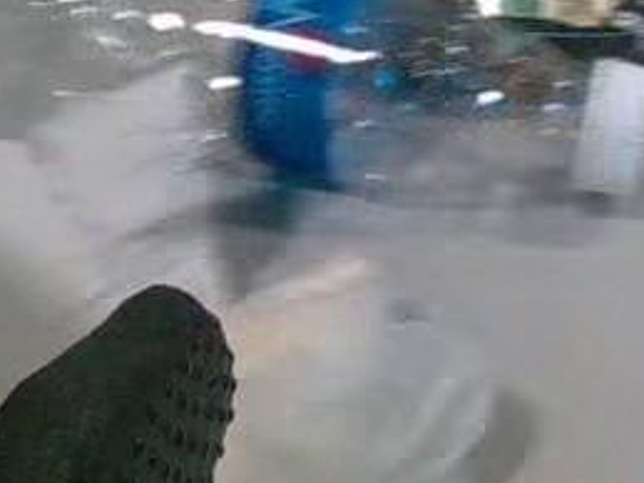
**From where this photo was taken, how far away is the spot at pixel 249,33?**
approx. 8.7 in

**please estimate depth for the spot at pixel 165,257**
approx. 7.7 in

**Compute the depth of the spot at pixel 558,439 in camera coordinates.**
approx. 7.0 in

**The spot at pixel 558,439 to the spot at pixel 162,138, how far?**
approx. 3.7 in

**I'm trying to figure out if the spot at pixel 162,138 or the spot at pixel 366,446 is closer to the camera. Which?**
the spot at pixel 366,446

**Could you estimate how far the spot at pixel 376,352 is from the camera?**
approx. 6.2 in

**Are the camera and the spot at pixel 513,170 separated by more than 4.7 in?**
yes

